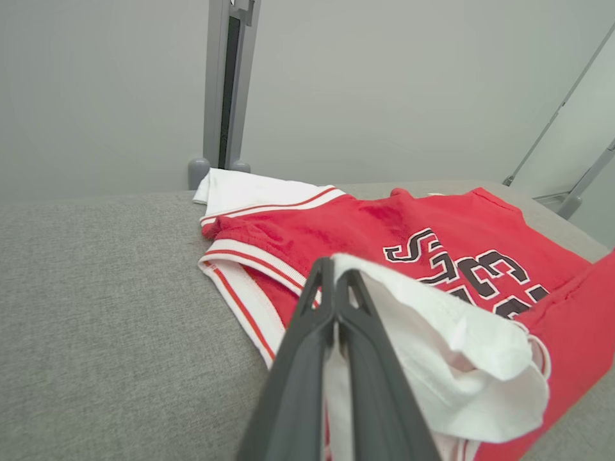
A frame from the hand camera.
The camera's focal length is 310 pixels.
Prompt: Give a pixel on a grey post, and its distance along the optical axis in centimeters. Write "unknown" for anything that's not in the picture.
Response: 222,90, 55.2 centimeters

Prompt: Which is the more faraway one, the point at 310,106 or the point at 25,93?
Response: I think the point at 310,106.

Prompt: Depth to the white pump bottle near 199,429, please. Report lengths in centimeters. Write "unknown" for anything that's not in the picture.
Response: unknown

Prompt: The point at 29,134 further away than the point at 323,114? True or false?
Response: false

